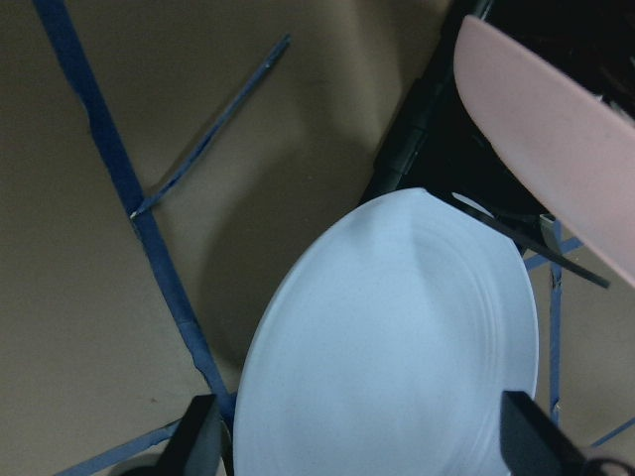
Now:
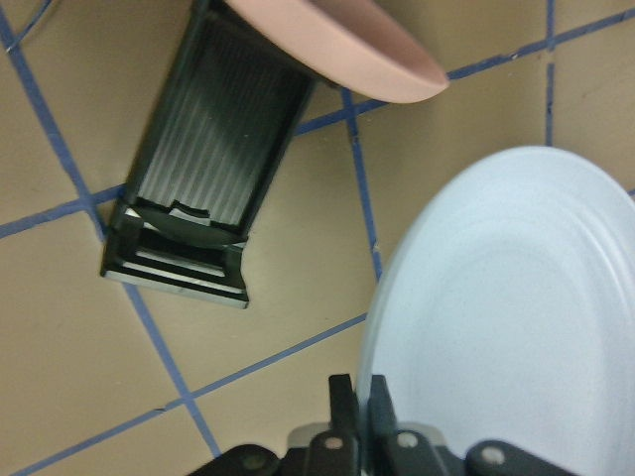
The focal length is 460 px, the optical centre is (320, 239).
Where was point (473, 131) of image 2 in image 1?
out of view
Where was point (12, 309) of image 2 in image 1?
out of view
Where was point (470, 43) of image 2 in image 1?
out of view
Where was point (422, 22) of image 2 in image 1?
out of view
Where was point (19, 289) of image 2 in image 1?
out of view
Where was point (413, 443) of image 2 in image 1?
on the gripper
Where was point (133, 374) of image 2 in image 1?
out of view
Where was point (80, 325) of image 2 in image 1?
out of view
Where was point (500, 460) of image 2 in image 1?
on the gripper
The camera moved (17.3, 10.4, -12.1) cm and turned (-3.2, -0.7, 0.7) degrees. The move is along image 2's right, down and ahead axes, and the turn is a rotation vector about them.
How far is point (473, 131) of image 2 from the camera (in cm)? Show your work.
Match in image 1: out of view, so can't triangulate
Depth by eye: about 51.6 cm
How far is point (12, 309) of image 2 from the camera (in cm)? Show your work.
Match in image 1: out of view, so can't triangulate
Depth by eye: about 40.3 cm
